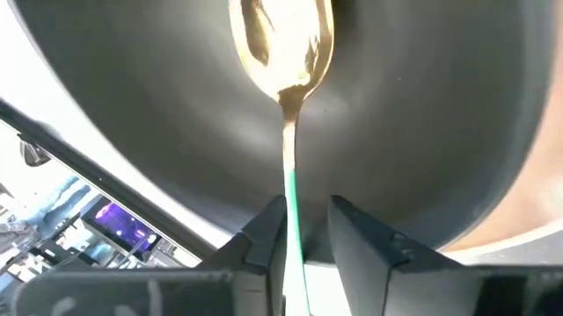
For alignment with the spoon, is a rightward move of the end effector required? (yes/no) no
